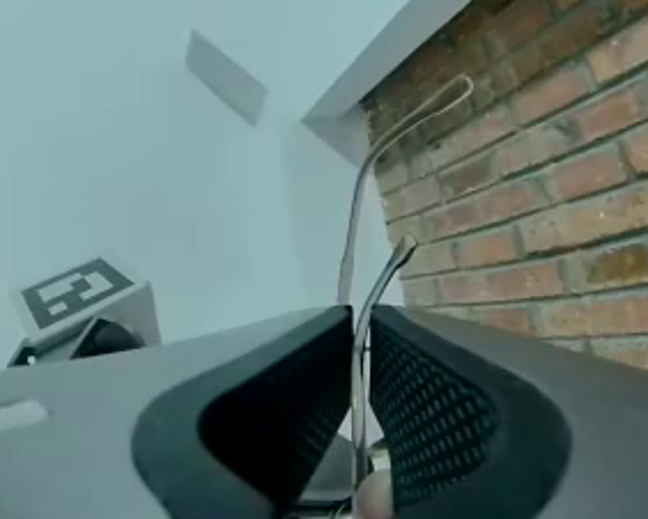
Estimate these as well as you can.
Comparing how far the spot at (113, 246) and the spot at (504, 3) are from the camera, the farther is the spot at (113, 246).
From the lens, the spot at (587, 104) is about 0.324 metres away.
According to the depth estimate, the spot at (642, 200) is 0.298 metres from the camera.
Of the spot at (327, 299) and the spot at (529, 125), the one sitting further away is the spot at (327, 299).
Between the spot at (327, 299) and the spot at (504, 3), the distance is 0.617 metres.
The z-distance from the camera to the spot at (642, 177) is 0.292 metres.
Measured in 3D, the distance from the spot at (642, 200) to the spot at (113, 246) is 0.803 metres.
